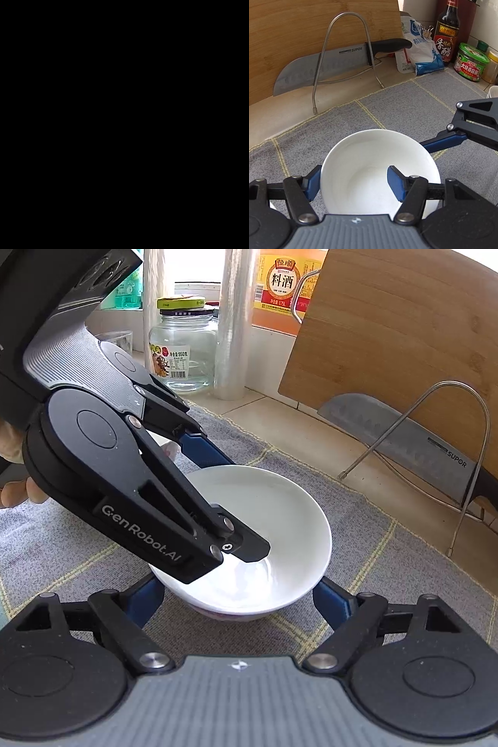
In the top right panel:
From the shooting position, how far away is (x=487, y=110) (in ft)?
0.458

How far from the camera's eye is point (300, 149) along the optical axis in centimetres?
20.9

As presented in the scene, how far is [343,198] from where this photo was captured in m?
0.141

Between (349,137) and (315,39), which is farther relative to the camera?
(315,39)

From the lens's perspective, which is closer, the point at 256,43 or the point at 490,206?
the point at 490,206

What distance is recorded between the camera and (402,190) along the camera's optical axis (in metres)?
0.106

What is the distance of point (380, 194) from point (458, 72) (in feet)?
1.405

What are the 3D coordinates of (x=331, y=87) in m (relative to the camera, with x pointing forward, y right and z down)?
(0.312, -0.080, -0.072)

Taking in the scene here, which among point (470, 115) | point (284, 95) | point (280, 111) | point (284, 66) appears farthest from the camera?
point (284, 95)

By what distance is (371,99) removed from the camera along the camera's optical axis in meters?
0.297

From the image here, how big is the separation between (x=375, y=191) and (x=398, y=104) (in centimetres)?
17.5

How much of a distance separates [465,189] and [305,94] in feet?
0.954

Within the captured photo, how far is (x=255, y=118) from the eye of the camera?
0.239 metres

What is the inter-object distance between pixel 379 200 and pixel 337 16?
0.239 metres

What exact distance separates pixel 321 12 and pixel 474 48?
0.462 m

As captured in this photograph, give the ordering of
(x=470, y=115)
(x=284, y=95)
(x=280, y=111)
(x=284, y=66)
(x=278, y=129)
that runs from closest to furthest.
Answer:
(x=470, y=115)
(x=284, y=66)
(x=278, y=129)
(x=280, y=111)
(x=284, y=95)

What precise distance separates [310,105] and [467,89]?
1.209 ft

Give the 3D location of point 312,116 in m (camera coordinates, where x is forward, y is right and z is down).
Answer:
(0.253, -0.095, -0.013)

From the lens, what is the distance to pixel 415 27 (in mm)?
363

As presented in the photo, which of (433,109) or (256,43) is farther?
(433,109)

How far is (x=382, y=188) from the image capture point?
16.7 centimetres

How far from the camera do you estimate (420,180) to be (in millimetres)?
106

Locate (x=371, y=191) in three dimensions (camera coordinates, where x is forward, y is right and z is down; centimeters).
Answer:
(16.2, -0.1, 6.8)
